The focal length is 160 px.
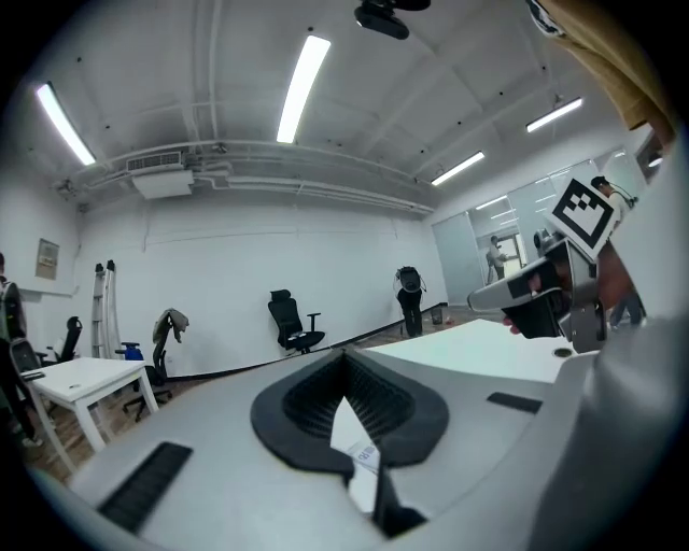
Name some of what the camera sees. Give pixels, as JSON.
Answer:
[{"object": "office chair", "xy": [291, 320]}]

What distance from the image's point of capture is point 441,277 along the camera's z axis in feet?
14.914

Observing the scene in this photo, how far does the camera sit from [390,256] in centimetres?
370.8

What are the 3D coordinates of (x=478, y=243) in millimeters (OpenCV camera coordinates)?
(3439, -734, 3411)

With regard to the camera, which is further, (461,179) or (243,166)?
(461,179)

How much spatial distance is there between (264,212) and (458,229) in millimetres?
4642

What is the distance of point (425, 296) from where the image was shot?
4136 millimetres

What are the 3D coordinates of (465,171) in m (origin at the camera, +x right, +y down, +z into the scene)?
(3.230, -2.673, 3.287)

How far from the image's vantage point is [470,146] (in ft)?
8.779

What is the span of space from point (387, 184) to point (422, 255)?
2.176 metres

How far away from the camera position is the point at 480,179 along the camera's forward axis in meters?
2.998

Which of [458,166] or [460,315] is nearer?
[458,166]

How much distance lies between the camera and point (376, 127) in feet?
7.782

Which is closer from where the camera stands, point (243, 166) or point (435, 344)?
point (435, 344)

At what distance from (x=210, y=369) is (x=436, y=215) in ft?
20.175

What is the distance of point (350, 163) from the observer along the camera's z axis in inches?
115.69

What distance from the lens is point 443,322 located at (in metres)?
2.965

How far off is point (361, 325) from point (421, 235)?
328.3cm
